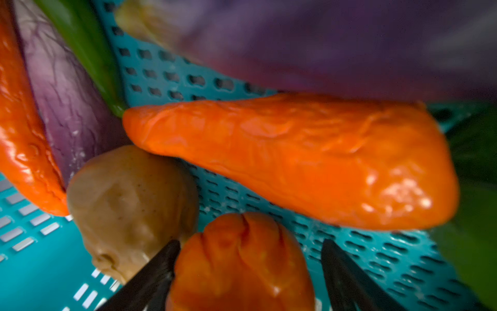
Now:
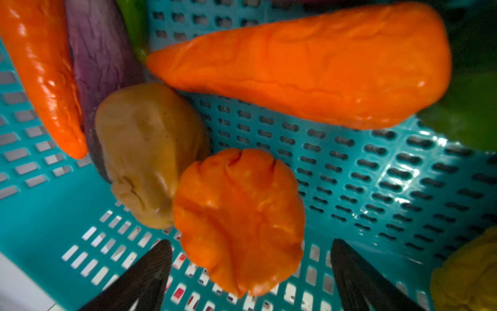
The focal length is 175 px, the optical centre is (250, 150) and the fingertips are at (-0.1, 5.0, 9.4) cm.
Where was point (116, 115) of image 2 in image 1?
[85, 197]
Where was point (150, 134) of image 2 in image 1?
[124, 211]
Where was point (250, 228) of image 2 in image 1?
out of view
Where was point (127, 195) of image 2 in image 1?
[108, 270]
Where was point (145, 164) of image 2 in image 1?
[122, 243]
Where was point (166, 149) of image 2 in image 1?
[144, 224]
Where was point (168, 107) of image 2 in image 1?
[143, 177]
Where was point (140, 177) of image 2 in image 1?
[118, 255]
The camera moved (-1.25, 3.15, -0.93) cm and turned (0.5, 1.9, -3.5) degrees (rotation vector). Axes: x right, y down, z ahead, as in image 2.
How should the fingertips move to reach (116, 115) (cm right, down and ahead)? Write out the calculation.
In image 1: (85, 197)
Lens distortion: small
Without the rotation = (85, 197) rotated by (-0.5, -1.9, 3.5) degrees = (71, 190)
Shift in y = 190 - 115 = 75 px
Pixels from centre = 190 - 150 = 40 px
Depth = (focal length · move down - pixels from centre · move ahead) / shift = (175 · 3.15 - 40 · (-0.93)) / 75 = (551.25 - (-37.2)) / 75 = 588.45 / 75 = 7.8 cm
Right of the camera ≈ -6.0 cm
Down from the camera ≈ -1.4 cm
Offset = (right, down, depth) - fingertips = (-6.0, -1.4, 7.8) - (-0.1, 5.0, 9.4) = (-5.9, -6.4, -1.6) cm
If I closed now, would that point be between the fingertips? no
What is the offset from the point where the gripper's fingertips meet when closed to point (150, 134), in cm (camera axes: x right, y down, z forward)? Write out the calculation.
In image 1: (124, 211)
Lens distortion: small
Without the rotation = (124, 211) rotated by (-0.5, -1.9, 3.5) degrees = (111, 206)
Shift in y = 206 - 134 = 72 px
Pixels from centre = 206 - 150 = 56 px
Depth = (focal length · move down - pixels from centre · move ahead) / shift = (175 · 3.15 - 56 · (-0.93)) / 72 = (551.25 - (-52.08)) / 72 = 603.33 / 72 = 8.4 cm
Right of the camera = (x - centre x) · depth / focal length = (150 - 250) · 8.4 / 175 = -4.8 cm
Down from the camera = (y - centre y) · depth / focal length = (134 - 150) · 8.4 / 175 = -0.8 cm
Offset = (right, down, depth) - fingertips = (-4.8, -0.8, 8.4) - (-0.1, 5.0, 9.4) = (-4.7, -5.8, -1.0) cm
If I closed now, would that point be between the fingertips? no
